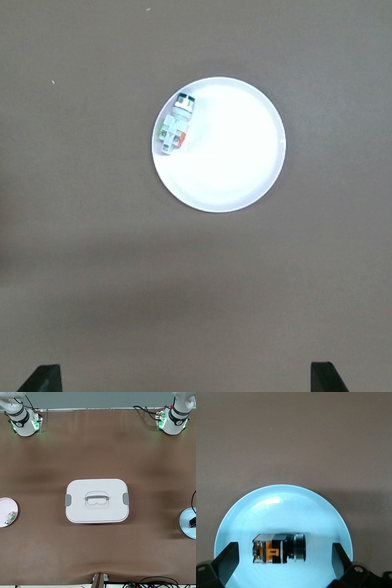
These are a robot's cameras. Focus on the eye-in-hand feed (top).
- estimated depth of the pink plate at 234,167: 60.0 centimeters
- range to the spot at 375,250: 59.4 centimeters
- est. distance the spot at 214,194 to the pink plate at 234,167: 4.8 centimeters
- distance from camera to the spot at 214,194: 60.3 centimeters
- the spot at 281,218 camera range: 60.1 centimeters
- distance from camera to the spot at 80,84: 60.9 centimeters
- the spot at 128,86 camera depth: 60.4 centimeters
